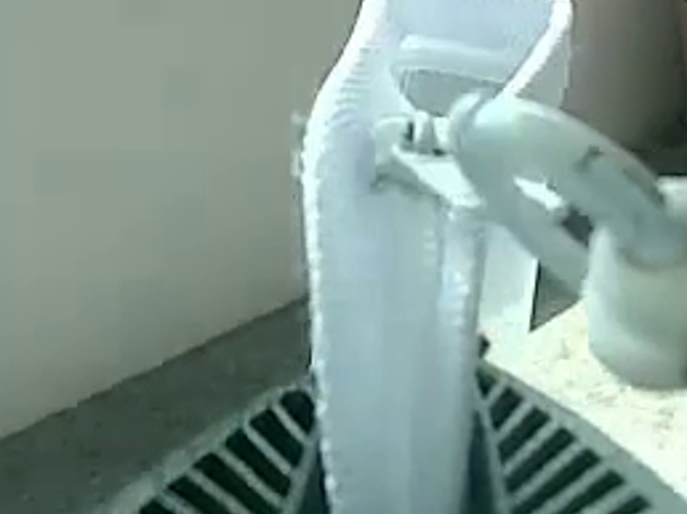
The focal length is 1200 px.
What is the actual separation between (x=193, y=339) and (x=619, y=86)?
27.5 centimetres

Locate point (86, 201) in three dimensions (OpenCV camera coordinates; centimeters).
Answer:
(-10.8, -2.4, 51.4)

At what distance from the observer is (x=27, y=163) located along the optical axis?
496mm

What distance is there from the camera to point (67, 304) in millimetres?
523

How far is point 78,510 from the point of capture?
46.7 cm

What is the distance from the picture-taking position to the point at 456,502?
0.392ft

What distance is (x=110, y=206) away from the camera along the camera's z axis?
0.520 metres

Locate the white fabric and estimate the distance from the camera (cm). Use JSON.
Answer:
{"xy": [414, 355], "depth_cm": 12.5}

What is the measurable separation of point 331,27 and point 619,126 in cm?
20.0

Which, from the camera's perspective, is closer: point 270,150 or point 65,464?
point 65,464

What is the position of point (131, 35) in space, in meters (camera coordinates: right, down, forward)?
(-0.088, -0.092, 0.502)

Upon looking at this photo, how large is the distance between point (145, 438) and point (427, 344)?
1.302ft

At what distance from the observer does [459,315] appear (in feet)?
0.415

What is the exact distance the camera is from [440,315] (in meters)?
0.126

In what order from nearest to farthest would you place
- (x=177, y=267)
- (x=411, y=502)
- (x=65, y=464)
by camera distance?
(x=411, y=502), (x=65, y=464), (x=177, y=267)

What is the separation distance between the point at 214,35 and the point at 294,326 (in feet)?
0.463

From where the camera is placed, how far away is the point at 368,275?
12.5 cm
